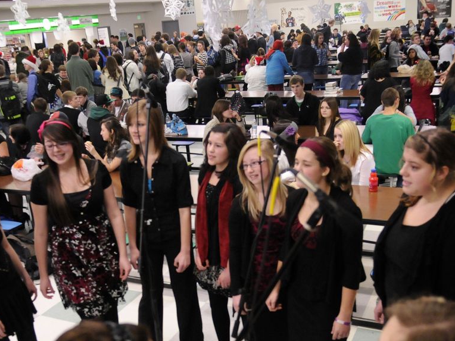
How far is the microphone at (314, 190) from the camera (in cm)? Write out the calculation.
Opposite edges: (283, 171), (336, 211)
Actual size across the line of sight ≈ 16.1 cm
Apparent size = sqrt((336 - 283)^2 + (211 - 171)^2) = 66 px
Focal length ≈ 520 px
Distance = focal length * actual size / apparent size = 520 * 16.1 / 66 = 126.8 cm
